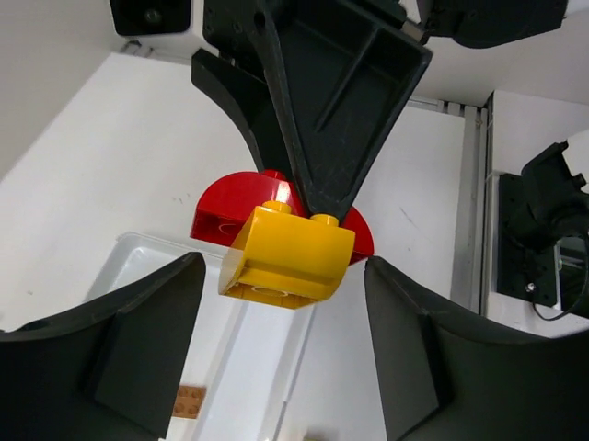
### Where along the depth axis is the yellow lego at pixel (287, 266), counting from the camera?
It's roughly 4.2 in from the lens.

### Tell me the distance from the viewpoint to the spot at (461, 32).
8.2 in.

### Need depth of the spot at (143, 96) from the camera.
I'd say 26.0 in.

### which one is more distant the spot at (163, 323) or the spot at (365, 22)
The spot at (365, 22) lies farther out.

### Find the distance between the spot at (267, 119) and the camera.
It's roughly 7.1 in from the lens.

### Looking at this photo, is the spot at (224, 71) or the spot at (386, 299) farther from where the picture was taken?
The more distant is the spot at (224, 71).

